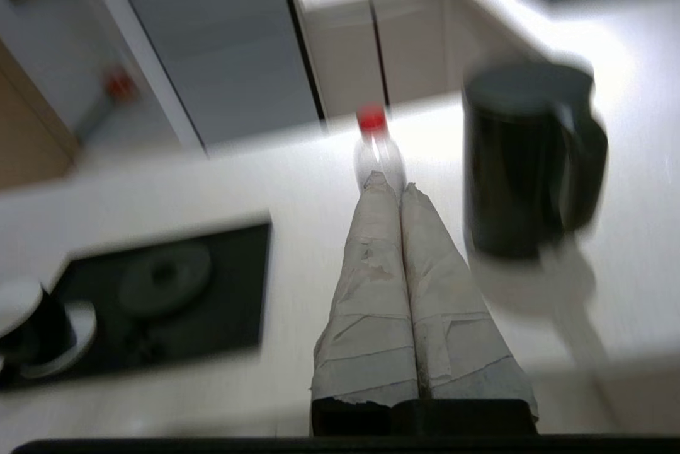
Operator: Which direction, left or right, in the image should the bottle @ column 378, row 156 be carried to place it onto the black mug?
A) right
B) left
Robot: A) right
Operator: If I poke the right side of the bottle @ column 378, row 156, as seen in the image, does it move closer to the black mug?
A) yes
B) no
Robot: B) no
